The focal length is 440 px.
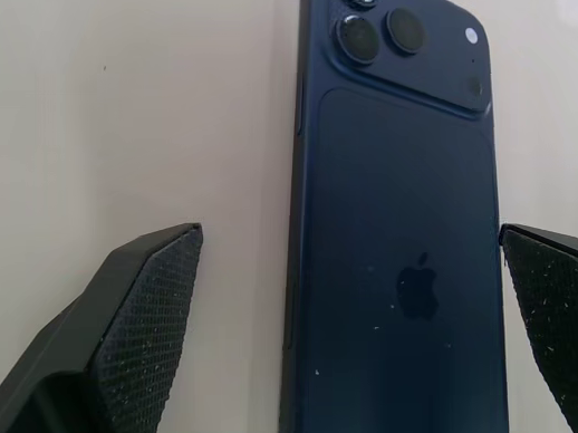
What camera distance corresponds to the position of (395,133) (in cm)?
12.4

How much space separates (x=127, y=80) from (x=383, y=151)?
2.66 inches

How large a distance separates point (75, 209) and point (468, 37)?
13.3cm

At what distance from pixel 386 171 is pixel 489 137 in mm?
50

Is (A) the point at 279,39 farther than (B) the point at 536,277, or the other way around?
(A) the point at 279,39

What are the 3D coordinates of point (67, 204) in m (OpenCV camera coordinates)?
(-0.046, -0.002, 0.094)

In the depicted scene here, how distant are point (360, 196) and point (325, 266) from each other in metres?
0.02

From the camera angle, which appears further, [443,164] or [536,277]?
[443,164]

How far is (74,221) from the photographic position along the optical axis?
0.309ft

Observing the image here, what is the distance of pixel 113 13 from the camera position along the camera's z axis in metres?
0.10

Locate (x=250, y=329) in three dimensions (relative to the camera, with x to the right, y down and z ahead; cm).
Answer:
(-0.9, 2.7, 10.6)

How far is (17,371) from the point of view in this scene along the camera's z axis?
0.06 meters

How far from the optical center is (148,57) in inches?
4.15

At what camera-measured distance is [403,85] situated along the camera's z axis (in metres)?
0.13

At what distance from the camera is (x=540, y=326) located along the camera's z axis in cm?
8.2

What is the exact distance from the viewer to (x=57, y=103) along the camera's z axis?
0.10 metres

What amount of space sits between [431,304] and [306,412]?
1.77 inches

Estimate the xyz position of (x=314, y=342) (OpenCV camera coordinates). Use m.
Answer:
(0.006, 0.029, 0.102)

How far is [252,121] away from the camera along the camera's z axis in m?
0.12

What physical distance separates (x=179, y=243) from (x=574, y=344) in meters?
0.07

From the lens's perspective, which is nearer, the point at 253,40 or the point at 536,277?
the point at 536,277
